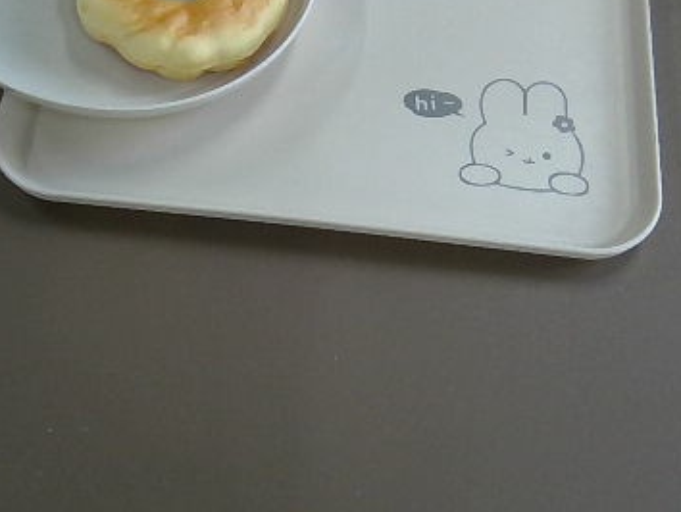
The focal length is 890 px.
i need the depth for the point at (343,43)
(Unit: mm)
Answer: 449
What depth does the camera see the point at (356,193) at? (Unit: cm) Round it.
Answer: 41
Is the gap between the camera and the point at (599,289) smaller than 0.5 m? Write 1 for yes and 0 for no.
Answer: 1
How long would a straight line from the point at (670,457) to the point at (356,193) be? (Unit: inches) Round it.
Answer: 7
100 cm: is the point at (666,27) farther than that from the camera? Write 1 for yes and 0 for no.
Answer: 0
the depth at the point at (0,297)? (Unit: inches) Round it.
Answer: 15
